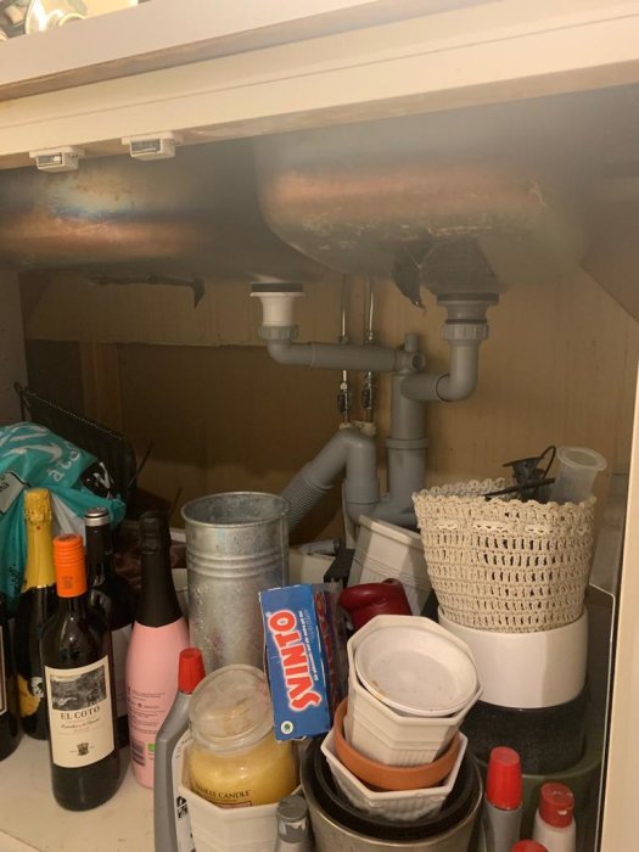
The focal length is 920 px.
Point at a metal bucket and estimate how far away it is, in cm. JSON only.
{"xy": [233, 572], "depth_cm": 98.7}
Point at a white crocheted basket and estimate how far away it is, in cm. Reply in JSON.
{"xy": [505, 558], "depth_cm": 87.2}
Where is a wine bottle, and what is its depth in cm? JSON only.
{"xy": [153, 648], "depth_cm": 103.6}
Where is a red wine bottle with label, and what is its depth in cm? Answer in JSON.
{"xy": [78, 688], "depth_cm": 97.3}
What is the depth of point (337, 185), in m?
0.91
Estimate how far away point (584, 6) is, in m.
0.65
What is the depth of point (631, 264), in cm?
133.0
